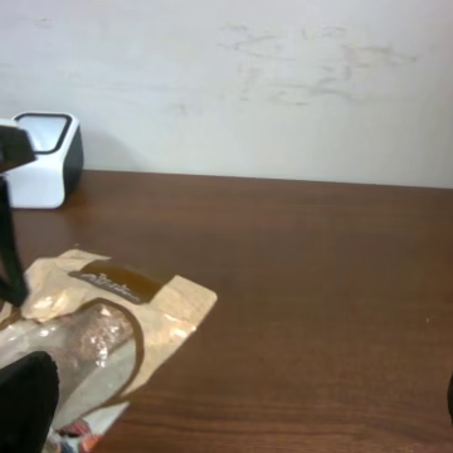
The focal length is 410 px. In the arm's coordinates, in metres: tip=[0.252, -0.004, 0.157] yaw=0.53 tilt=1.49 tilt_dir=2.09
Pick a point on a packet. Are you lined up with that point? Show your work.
Packet: at (111, 318)
Where the gripper would land if it went straight down: below the image
Offset right in the image ~ -0.098 m
Offset up in the image ~ 0.165 m
Image right, in the arm's axes = (cos(yaw), sin(yaw)) = (cos(0.53), sin(0.53)) = (0.863, 0.506)
Image up, in the arm's axes = (-sin(yaw), cos(yaw)) = (-0.506, 0.863)
Move = offset right * image right + offset up * image up = -0.098 * (0.863, 0.506) + 0.165 * (-0.506, 0.863) = (-0.168, 0.093) m
Goal = tip + move = (0.252, -0.004) + (-0.168, 0.093) = (0.084, 0.089) m
Distance to move = sqrt((-0.168)**2 + 0.093**2) = 0.192 m
Lined up (within 0.02 m)? 0.192 >= 0.02, so no
